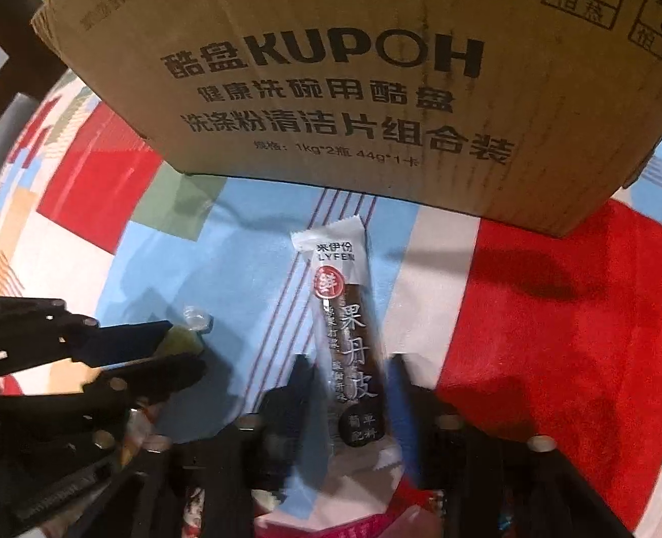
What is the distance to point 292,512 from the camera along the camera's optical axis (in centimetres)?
11.2

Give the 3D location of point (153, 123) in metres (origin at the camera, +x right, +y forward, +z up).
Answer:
(-0.091, 0.128, 0.074)

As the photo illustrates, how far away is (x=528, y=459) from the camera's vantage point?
2.23 inches

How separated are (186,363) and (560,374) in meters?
0.169

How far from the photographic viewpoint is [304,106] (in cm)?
9.7

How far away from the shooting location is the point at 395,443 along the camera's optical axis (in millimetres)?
115

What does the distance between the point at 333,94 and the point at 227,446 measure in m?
0.105

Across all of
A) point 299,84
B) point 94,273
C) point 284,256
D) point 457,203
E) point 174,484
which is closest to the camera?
point 174,484

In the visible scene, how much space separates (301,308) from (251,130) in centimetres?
8.2

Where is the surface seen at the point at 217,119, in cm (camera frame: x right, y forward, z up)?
(-4.9, 11.6, 6.3)

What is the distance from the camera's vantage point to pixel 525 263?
124 mm

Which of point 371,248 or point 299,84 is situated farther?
point 371,248

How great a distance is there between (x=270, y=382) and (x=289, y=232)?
0.240 feet

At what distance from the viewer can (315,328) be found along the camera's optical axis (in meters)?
0.128

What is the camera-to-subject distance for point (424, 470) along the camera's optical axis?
64 millimetres

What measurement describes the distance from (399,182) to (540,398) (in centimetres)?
11.4

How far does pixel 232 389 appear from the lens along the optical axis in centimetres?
13.7

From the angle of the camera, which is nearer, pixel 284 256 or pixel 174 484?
pixel 174 484

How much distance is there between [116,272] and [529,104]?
0.237 m

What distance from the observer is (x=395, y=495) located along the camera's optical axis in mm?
106

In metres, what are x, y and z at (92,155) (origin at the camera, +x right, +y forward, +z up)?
(-0.257, 0.246, 0.122)

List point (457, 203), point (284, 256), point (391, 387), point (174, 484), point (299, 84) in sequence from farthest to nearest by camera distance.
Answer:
point (284, 256)
point (457, 203)
point (391, 387)
point (299, 84)
point (174, 484)
